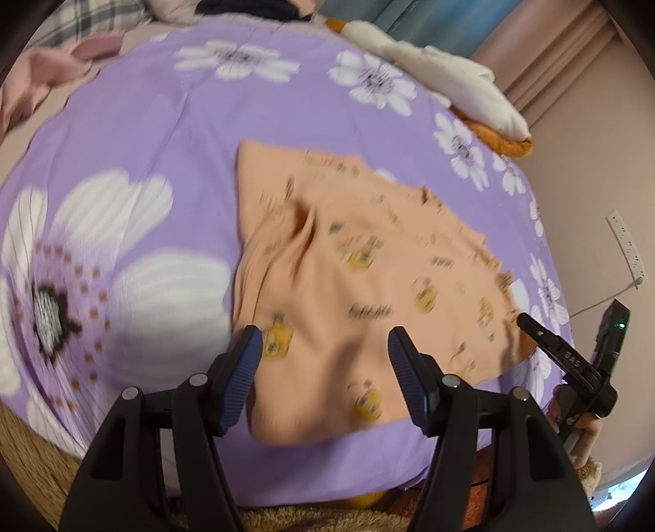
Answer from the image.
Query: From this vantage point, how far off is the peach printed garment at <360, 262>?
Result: 6 in.
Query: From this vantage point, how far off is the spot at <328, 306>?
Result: 6 in.
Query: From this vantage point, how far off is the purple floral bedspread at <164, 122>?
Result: 7 in.
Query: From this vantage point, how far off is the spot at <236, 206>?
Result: 7 in.
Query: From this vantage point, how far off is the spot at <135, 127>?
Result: 6 in.
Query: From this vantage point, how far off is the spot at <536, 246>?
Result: 25 in.
